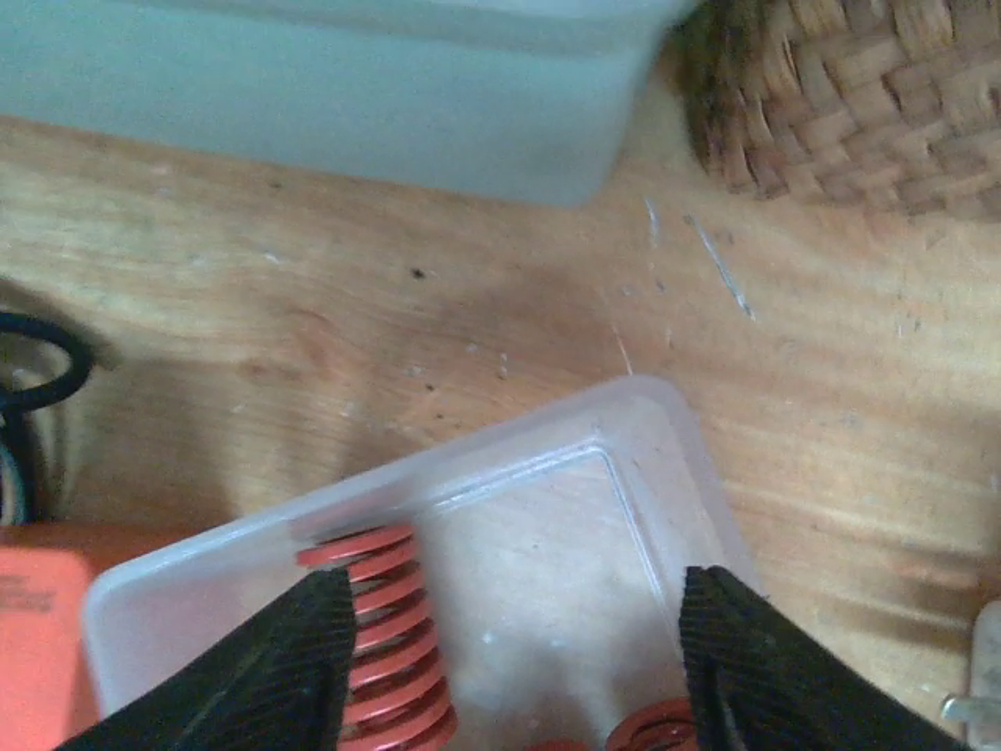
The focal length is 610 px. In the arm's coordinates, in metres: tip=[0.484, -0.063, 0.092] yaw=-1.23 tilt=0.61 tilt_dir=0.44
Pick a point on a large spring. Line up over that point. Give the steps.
Large spring: pixel (398, 711)
Where the gripper would land: (536, 547)
Offset right in the picture: about -0.031 m
Offset up in the picture: about -0.034 m
Picture right, in the arm's axes = (cos(yaw), sin(yaw)) = (cos(-1.23), sin(-1.23)) = (0.334, -0.942)
Picture up, in the arm's axes = (-sin(yaw), cos(yaw)) = (0.942, 0.334)
Move = offset right * picture right + offset up * picture up = -0.031 * (0.334, -0.942) + (-0.034) * (0.942, 0.334) = (-0.042, 0.018) m
Target = tip + move = (0.484, -0.063) + (-0.042, 0.018) = (0.442, -0.045) m
Distance to move = sqrt((-0.042)^2 + 0.018^2) = 0.046 m
Lined up before the move (within 0.02 m)? 0.046 >= 0.02, so no
